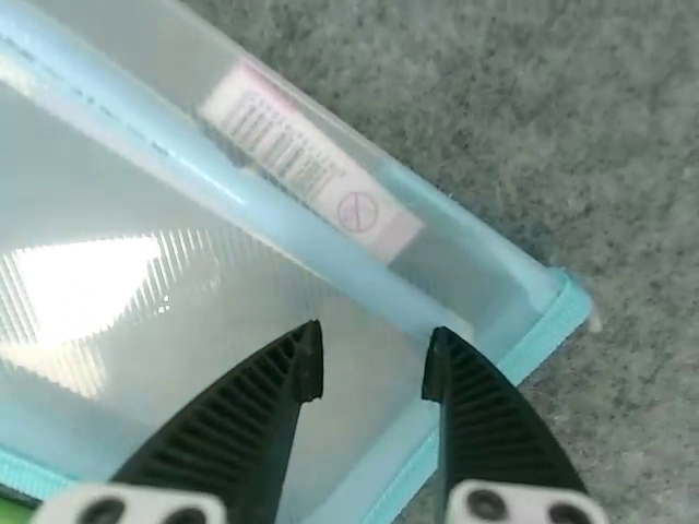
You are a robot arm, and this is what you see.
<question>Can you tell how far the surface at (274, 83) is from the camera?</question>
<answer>11.7 centimeters</answer>
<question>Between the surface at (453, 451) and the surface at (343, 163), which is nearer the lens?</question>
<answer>the surface at (453, 451)</answer>
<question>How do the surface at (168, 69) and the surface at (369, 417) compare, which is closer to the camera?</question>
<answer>the surface at (168, 69)</answer>
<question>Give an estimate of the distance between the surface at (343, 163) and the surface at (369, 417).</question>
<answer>7.0 centimeters</answer>
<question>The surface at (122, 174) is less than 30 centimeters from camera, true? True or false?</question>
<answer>true</answer>
